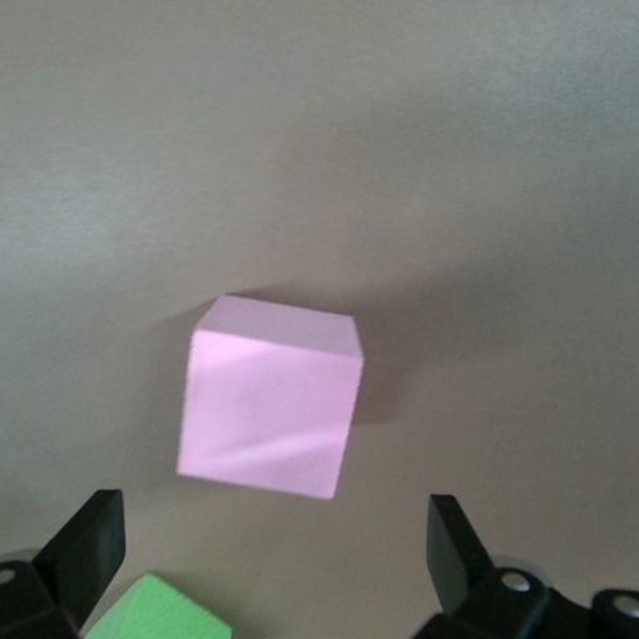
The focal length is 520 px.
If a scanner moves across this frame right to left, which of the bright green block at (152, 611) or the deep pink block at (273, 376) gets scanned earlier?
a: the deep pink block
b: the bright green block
a
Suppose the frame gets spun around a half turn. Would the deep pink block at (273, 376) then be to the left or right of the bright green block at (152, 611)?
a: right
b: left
b
